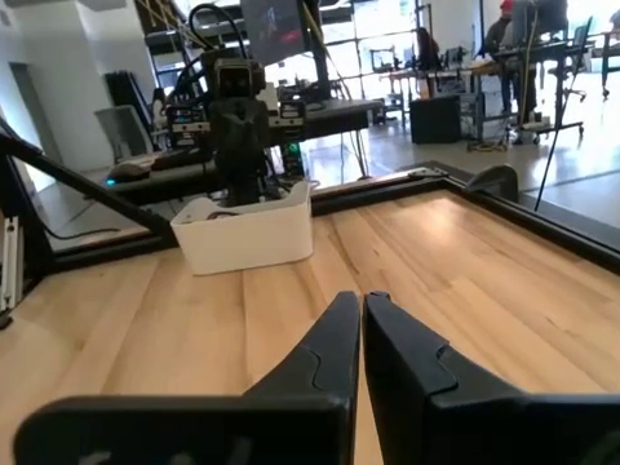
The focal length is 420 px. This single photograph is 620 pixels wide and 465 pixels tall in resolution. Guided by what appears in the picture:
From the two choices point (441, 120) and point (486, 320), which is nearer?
point (486, 320)

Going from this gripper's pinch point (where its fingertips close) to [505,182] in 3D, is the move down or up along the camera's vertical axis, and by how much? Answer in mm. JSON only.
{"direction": "up", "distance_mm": 104}

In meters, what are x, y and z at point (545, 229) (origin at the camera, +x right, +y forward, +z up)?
(0.301, 0.522, 0.004)

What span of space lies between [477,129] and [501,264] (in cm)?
438.3

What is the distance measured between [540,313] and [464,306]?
0.07m

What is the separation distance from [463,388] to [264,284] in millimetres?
492

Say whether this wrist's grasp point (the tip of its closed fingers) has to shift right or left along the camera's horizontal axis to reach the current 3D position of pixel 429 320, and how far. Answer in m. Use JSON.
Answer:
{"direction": "right", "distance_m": 0.104}

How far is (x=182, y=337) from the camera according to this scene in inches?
18.13

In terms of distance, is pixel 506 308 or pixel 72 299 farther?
pixel 72 299

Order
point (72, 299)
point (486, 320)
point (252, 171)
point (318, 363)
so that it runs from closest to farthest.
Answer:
point (318, 363)
point (486, 320)
point (72, 299)
point (252, 171)

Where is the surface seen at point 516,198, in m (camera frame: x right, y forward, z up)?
(0.353, 0.704, 0.059)

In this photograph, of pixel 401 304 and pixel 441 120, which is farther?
pixel 441 120

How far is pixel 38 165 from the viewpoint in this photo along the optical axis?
66.8 centimetres

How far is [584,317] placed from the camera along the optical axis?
14.62 inches

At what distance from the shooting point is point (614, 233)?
2.13 m

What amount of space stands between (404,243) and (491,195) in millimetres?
188

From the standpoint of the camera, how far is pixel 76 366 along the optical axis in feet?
1.45

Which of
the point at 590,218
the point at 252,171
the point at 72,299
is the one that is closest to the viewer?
the point at 72,299

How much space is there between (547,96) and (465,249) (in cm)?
441.0

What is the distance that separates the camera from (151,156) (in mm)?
1204

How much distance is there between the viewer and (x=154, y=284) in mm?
600

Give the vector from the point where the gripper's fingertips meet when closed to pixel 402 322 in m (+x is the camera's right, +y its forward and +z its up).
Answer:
(0.005, -0.025, 0.001)

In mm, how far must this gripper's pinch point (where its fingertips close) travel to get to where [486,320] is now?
330

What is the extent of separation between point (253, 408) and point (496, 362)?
35.7 cm

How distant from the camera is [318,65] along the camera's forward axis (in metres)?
1.39

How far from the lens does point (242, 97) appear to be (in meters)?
0.57

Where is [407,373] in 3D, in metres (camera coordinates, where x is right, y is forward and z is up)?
(0.016, 0.066, -0.023)
